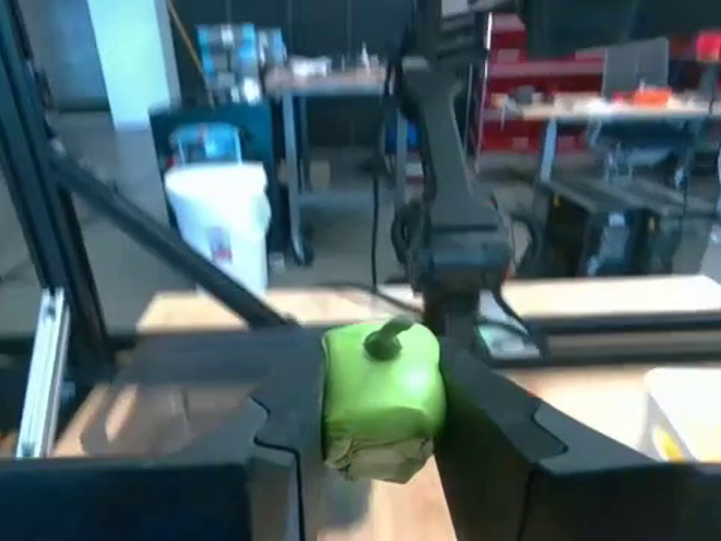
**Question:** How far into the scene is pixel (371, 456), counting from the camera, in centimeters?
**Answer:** Approx. 8.7 centimeters.

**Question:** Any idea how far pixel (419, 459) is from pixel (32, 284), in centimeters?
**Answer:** Approx. 284.2 centimeters.

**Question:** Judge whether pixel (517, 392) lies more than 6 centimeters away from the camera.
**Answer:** Yes.

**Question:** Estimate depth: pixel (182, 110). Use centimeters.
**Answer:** Approx. 221.3 centimeters.

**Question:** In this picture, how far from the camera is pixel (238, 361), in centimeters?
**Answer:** Approx. 39.4 centimeters.

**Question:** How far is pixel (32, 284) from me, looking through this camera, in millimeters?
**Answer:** Approx. 2381 millimeters.

